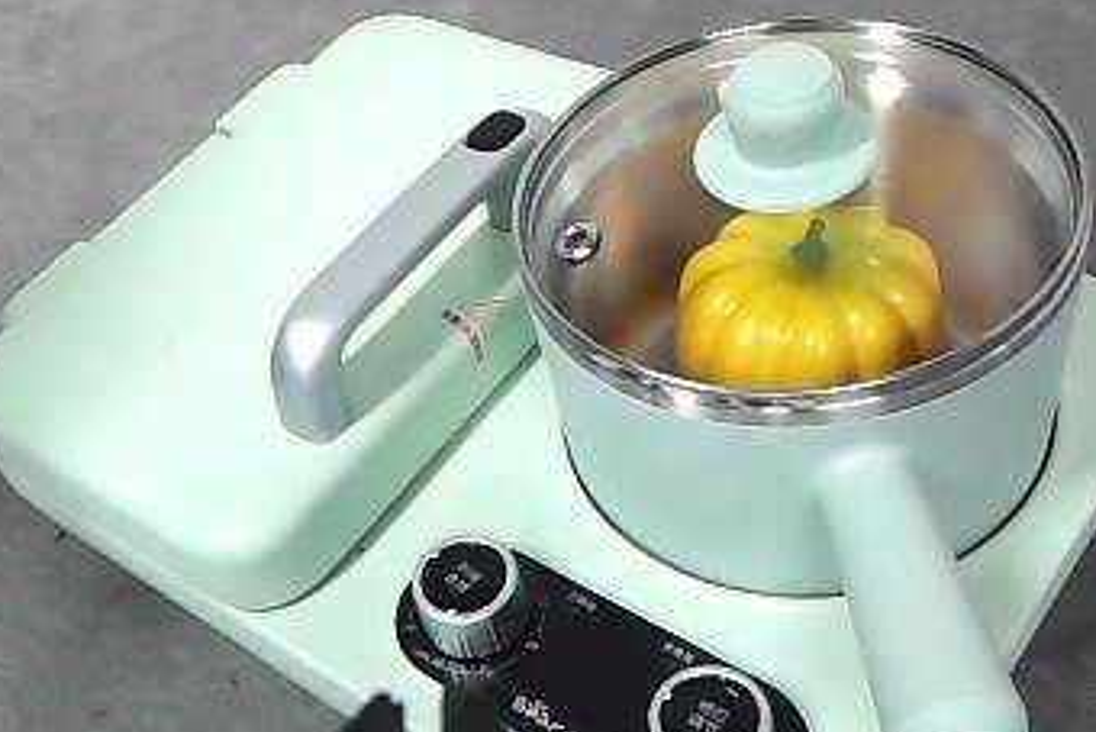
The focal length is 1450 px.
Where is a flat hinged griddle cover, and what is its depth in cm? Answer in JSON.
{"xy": [214, 382], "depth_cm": 49.2}
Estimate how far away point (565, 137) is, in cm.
45.1
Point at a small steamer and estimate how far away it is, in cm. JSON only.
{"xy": [778, 469], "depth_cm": 38.6}
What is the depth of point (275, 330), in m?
0.502
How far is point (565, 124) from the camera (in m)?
0.452
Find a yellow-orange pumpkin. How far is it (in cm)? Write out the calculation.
Pixel: (810, 301)
Opposite edges: (678, 296), (942, 296)
Apparent size = 942 - 678 = 264 px
True size ≈ 7.8 cm
Depth = focal length × true size / apparent size = 1450 × 7.8 / 264 = 42.8 cm
